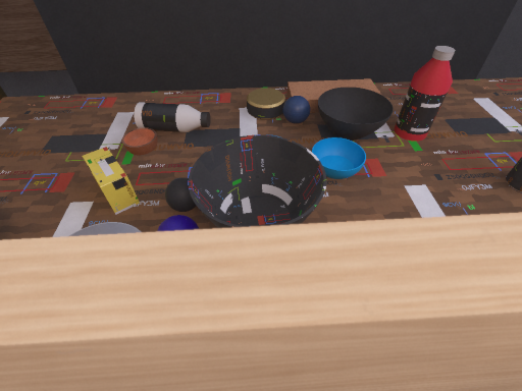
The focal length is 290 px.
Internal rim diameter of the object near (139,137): 0.057 m
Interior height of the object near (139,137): 0.017 m
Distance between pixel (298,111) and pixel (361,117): 0.136 m
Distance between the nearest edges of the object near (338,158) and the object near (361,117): 0.014 m
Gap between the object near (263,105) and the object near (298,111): 0.008 m
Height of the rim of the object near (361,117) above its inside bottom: 0.063 m
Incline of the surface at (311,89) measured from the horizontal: 0 deg
